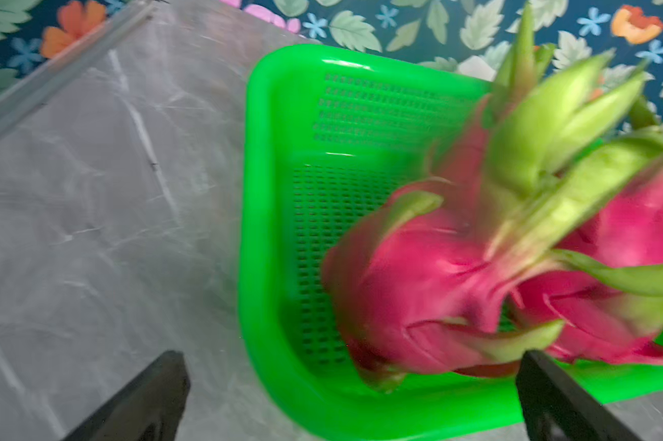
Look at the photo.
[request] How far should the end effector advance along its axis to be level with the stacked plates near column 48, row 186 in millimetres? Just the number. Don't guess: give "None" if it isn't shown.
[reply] None
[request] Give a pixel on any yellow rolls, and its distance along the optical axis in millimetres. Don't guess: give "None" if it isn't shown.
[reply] None
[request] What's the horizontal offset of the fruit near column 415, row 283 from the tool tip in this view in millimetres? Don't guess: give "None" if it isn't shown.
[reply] right by 29
